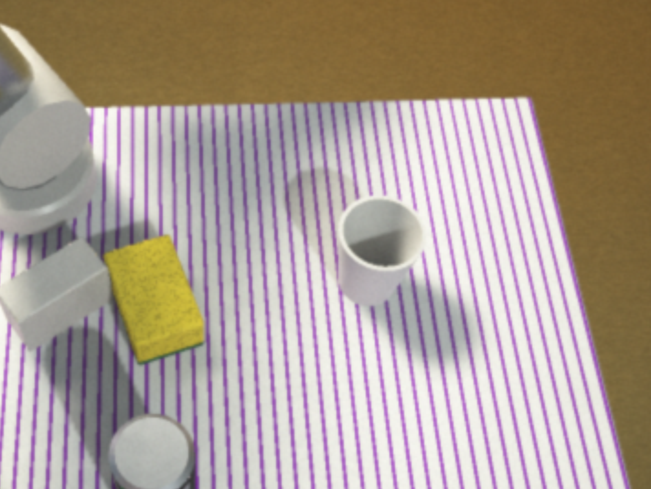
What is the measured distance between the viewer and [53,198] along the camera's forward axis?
74.1 cm

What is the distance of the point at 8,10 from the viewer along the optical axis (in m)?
2.094

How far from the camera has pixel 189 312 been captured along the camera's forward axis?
697 mm

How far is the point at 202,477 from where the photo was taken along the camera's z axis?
2.207 feet

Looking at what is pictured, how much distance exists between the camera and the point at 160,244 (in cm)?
72.4

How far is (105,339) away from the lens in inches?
28.32

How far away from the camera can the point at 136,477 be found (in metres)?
0.533
